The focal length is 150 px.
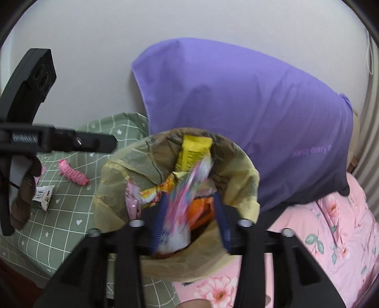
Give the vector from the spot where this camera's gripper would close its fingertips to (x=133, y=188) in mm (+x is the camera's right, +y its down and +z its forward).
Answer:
(-86, 9, 81)

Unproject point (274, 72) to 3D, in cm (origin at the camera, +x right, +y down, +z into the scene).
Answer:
(21.9, -22.1, 28.1)

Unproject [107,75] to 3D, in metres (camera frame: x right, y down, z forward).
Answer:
(-0.227, -0.232, 0.311)

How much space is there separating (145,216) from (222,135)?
0.254 metres

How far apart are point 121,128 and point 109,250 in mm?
367

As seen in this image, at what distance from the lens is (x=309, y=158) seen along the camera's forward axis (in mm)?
404

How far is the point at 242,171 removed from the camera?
17.2 centimetres

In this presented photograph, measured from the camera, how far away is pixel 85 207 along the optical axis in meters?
0.254

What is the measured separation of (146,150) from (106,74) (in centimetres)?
27.6

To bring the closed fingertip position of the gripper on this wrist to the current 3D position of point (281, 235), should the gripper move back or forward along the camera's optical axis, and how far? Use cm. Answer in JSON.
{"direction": "back", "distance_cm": 6.8}

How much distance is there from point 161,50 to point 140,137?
9.35 inches

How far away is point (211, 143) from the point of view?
0.742 ft

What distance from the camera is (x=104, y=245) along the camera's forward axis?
0.060 m

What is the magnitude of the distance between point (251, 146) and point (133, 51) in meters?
0.391

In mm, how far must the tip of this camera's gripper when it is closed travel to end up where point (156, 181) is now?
155

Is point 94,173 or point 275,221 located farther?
point 275,221

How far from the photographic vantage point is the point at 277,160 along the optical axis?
0.376 metres

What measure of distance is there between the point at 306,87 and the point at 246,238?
49.8 cm

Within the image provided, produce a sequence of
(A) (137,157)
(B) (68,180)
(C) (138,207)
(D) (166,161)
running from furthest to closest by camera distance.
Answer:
(B) (68,180) > (D) (166,161) > (A) (137,157) > (C) (138,207)

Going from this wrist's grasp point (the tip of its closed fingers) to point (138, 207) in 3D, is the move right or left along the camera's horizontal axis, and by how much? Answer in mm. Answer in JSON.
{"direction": "left", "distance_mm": 78}

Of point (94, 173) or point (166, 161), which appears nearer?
point (166, 161)

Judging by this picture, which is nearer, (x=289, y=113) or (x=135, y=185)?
(x=135, y=185)

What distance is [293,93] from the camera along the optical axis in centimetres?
29.7

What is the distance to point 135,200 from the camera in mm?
206

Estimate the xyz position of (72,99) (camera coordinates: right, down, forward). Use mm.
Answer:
(-363, -183, 319)

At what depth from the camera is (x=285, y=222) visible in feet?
1.292

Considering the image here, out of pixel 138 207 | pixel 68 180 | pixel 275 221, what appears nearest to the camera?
pixel 138 207
